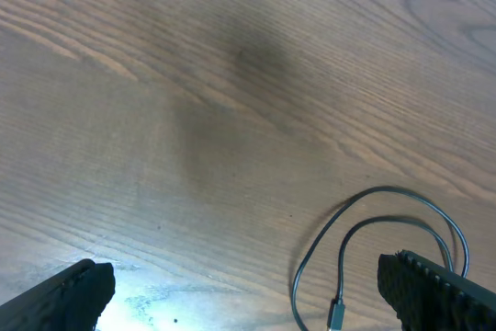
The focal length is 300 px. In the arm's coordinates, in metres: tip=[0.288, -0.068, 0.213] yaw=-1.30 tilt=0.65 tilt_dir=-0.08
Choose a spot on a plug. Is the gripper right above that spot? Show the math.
Plug: pixel (338, 307)
Spot straight below the gripper: (186, 228)
Gap right in the image ≈ 0.170 m
Gap up in the image ≈ -0.087 m
Image right, in the arm's axes = (cos(yaw), sin(yaw)) = (cos(-1.30), sin(-1.30)) = (0.267, -0.964)
Image up, in the arm's axes = (-sin(yaw), cos(yaw)) = (0.964, 0.267)
Move = gap right · image right + gap up · image up = 0.170 · (0.267, -0.964) + (-0.087) · (0.964, 0.267) = (-0.038, -0.187) m
Goal = tip + move = (0.288, -0.068) + (-0.038, -0.187) = (0.250, -0.255) m
Distance to move = √((-0.038)² + (-0.187)²) = 0.191 m
Lined up (within 0.02 m)? 0.191 ≥ 0.02, so no
